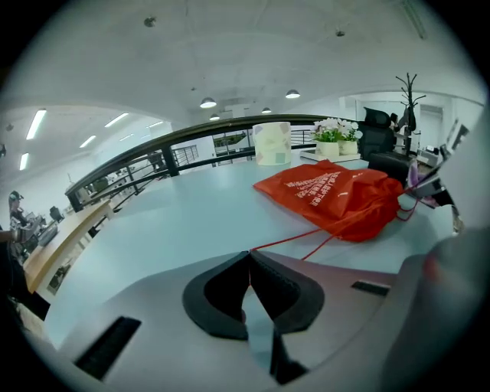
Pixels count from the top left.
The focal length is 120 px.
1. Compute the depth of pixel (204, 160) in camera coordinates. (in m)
0.730
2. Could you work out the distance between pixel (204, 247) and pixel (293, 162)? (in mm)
518
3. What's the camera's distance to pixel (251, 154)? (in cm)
73.8
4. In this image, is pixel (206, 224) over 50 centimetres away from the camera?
Nope.
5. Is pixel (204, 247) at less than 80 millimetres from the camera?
Nope.
